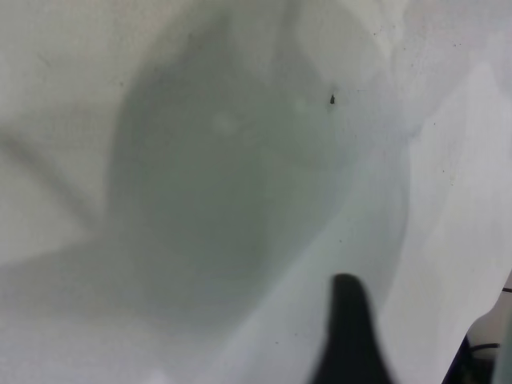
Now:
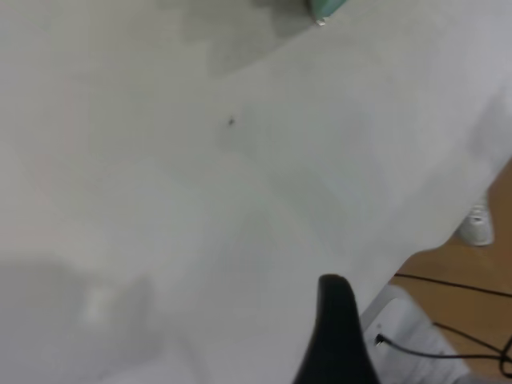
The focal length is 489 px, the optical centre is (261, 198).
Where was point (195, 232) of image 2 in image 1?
[259, 313]
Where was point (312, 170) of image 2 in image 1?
[408, 197]
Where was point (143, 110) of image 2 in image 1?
[202, 37]
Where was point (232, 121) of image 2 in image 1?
[333, 99]
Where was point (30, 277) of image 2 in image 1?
out of view
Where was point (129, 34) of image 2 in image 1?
out of view
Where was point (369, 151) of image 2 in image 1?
[459, 173]
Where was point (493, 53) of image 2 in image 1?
out of view
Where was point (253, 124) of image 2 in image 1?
[357, 107]
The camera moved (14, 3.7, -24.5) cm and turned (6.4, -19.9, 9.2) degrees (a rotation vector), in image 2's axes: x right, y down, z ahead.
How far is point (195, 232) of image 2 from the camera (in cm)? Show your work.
In image 1: (259, 313)
Lens distortion: small
With the camera's turn undone = (259, 313) rotated by (-6.4, 19.9, -9.2) degrees = (464, 367)
Parallax in x = 464 - 195 = 269 px
Pixels from centre = 464 - 261 = 203 px
Depth = (focal length * move right - pixels from centre * move ahead) / parallax = (489 * 14 - 203 * (-24.5)) / 269 = (6846 - (-4973.5)) / 269 = 11819.5 / 269 = 43.9 cm
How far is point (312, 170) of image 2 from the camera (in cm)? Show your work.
In image 1: (408, 197)
Lens distortion: small
With the camera's turn undone = (408, 197) rotated by (-6.4, 19.9, -9.2) degrees = (627, 214)
Parallax in x = 627 - 312 = 315 px
Pixels from centre = 627 - 261 = 366 px
Depth = (focal length * move right - pixels from centre * move ahead) / parallax = (489 * 14 - 366 * (-24.5)) / 315 = (6846 - (-8967)) / 315 = 15813 / 315 = 50.2 cm
